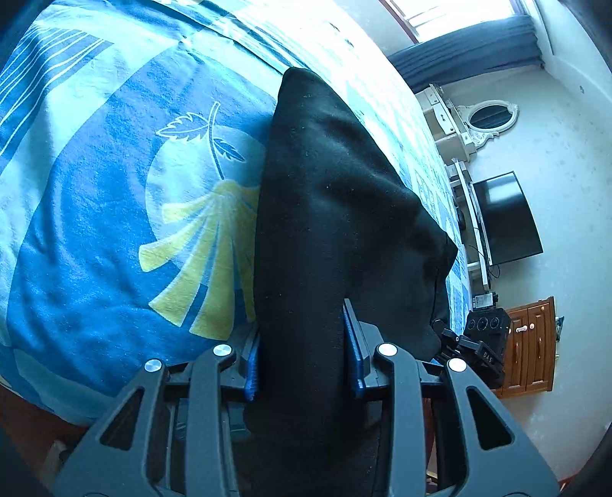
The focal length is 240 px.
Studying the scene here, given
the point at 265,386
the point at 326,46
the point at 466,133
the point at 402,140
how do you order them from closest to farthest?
the point at 265,386 → the point at 326,46 → the point at 402,140 → the point at 466,133

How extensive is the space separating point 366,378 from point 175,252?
0.341ft

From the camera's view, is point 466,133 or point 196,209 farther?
point 466,133

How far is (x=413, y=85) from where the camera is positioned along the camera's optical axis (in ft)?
8.01

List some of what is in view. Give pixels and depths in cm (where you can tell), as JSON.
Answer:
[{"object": "black pants", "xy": [329, 214], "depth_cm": 11.5}, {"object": "blue patterned bedspread", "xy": [96, 229]}, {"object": "wooden cabinet", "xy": [532, 344]}, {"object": "TV", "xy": [505, 218], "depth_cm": 152.1}]

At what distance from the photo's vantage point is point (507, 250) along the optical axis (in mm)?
1432

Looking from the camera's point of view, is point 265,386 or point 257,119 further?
point 257,119

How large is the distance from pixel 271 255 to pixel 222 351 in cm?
4.3

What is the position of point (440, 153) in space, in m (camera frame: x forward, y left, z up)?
(2.156, -1.499, 1.031)

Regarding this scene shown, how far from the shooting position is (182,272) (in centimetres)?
10.8

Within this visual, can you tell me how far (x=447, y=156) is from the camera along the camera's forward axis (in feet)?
7.06

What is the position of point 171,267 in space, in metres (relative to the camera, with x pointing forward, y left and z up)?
(0.105, 0.068, -0.011)

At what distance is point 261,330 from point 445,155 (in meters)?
2.79

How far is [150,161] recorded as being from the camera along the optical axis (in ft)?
0.34

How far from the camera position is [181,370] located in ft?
0.21

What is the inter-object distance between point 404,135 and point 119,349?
691mm

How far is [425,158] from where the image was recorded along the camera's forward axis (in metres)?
0.69

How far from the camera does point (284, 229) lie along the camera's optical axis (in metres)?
0.10
